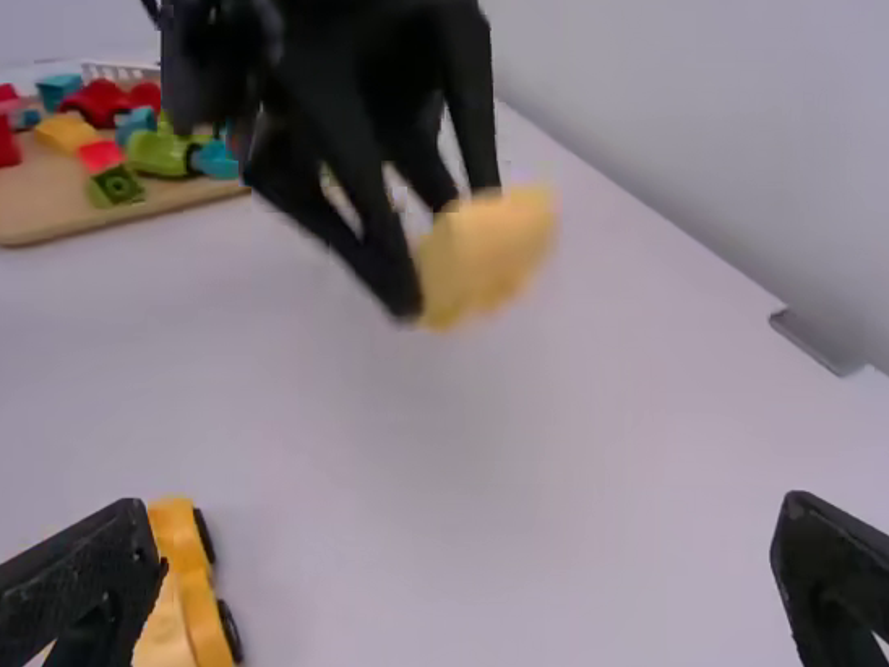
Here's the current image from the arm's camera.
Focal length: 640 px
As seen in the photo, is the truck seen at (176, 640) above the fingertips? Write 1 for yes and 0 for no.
0

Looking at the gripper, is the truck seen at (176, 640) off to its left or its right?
left

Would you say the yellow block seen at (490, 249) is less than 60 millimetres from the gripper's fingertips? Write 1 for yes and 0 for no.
0

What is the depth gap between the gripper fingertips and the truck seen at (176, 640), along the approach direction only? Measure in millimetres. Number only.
85

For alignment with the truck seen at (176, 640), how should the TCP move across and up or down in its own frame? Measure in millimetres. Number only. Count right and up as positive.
-107, -144

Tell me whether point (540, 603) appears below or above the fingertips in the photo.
below

